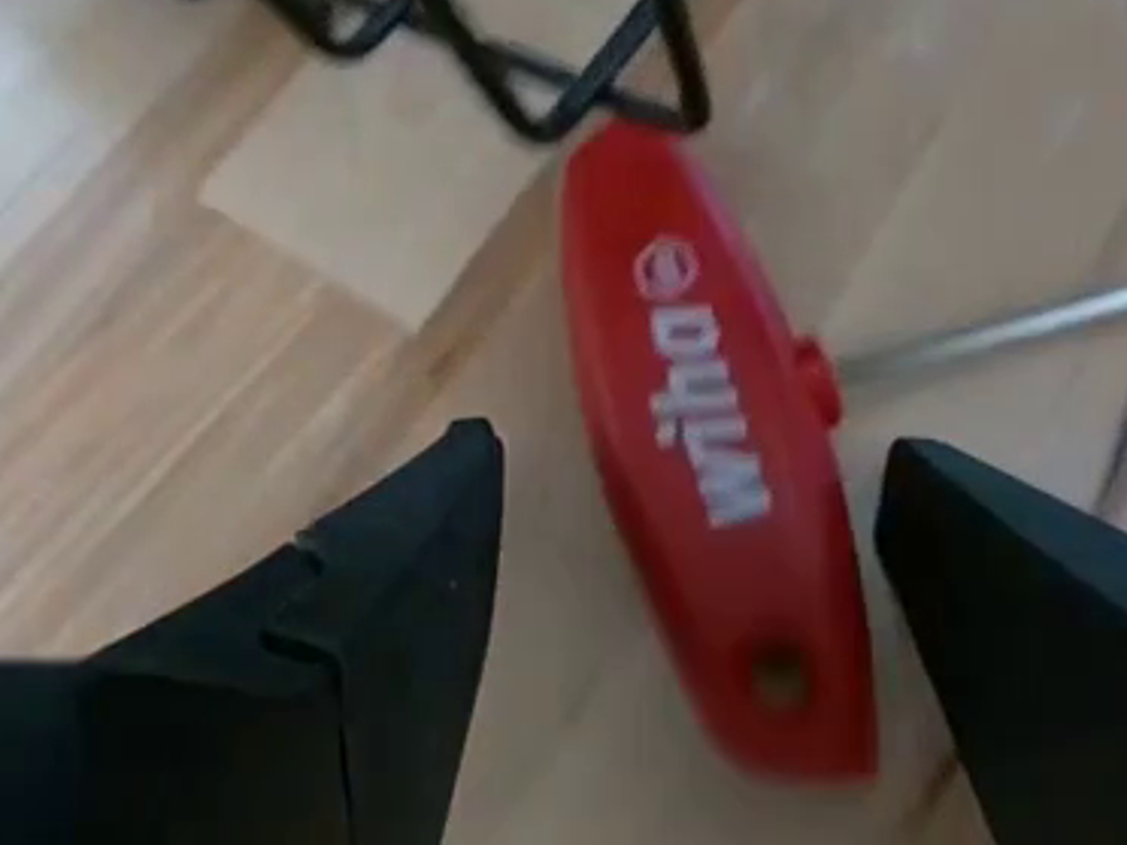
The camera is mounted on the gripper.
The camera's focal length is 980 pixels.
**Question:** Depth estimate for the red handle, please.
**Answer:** 3.6 inches.

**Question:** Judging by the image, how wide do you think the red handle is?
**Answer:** 0.8 inches.

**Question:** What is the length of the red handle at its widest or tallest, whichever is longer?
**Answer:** 2.5 inches.

